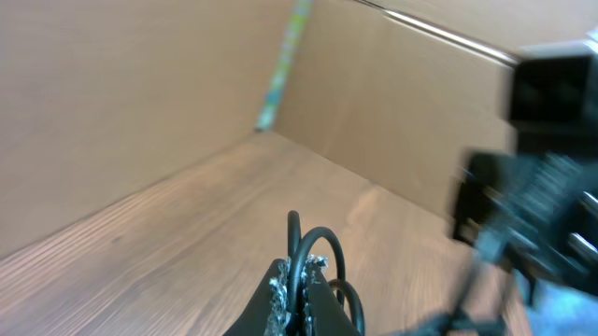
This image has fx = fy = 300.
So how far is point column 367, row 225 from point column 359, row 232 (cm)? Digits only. 4.6
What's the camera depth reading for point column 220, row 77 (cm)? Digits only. 66.2
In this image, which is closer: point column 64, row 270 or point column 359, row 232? point column 64, row 270
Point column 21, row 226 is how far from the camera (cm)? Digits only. 41.4
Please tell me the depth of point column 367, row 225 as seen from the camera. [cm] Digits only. 74.1
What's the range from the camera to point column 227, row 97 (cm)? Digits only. 72.5
